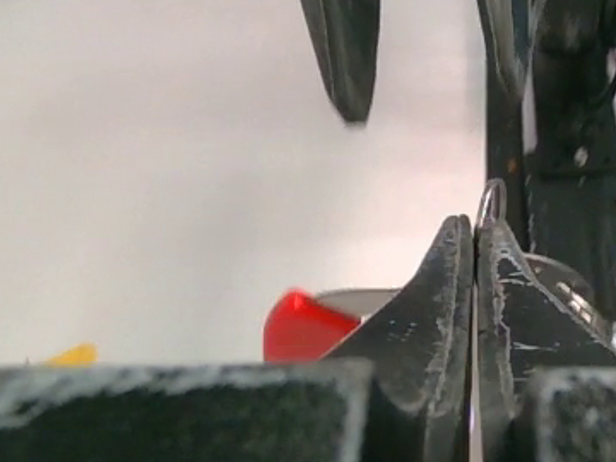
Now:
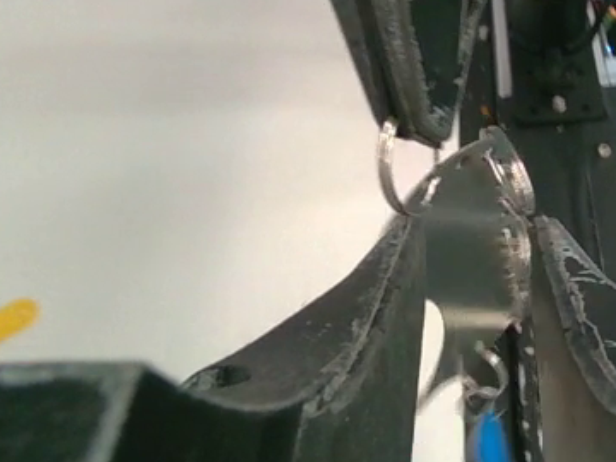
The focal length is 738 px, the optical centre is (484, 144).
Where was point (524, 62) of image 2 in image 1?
[548, 118]
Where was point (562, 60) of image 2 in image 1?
[583, 115]
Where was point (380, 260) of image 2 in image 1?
on the gripper
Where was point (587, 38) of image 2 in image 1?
[609, 93]
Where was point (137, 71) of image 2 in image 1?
[192, 133]
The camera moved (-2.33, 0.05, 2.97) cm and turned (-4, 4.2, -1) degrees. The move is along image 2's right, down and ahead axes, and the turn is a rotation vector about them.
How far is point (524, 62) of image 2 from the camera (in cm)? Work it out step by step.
Same point in image 1: (548, 118)
Lens distortion: small
With the camera's turn undone = (548, 118) rotated by (4, -4.2, 1) degrees = (495, 67)
Parallax in x = 495 - 524 = -29 px
Pixels from centre = 495 - 484 = 11 px
Depth = (focal length * move right - pixels from centre * move ahead) / parallax = (738 * (-2.33) - 11 * 2.97) / (-29) = (-1719.54 - 32.67) / (-29) = -1752.21 / (-29) = 60.4 cm
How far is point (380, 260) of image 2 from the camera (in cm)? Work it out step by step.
Same point in image 1: it moves with the camera, so can't triangulate
Depth ~ 11.8 cm
